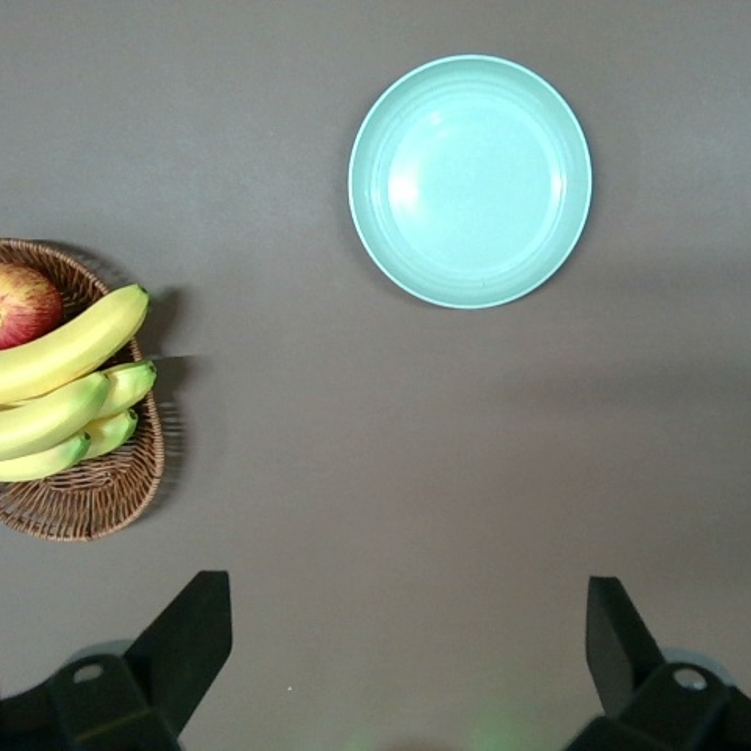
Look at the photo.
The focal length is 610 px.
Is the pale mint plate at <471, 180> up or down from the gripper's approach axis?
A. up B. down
A
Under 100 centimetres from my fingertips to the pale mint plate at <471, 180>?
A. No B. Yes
B
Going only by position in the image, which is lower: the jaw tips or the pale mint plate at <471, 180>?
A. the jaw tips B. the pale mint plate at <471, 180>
A
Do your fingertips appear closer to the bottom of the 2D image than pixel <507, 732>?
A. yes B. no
B
